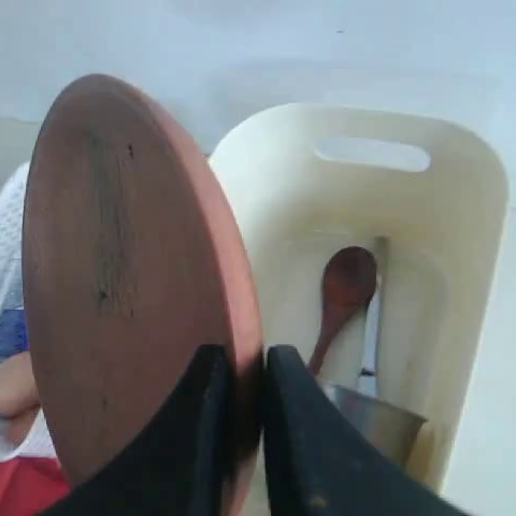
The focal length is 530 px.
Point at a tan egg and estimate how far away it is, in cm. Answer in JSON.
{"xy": [10, 389], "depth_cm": 39.1}
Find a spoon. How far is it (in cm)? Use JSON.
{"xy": [348, 284], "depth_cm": 40.6}
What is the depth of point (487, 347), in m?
0.373
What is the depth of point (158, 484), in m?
0.065
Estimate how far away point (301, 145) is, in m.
0.370
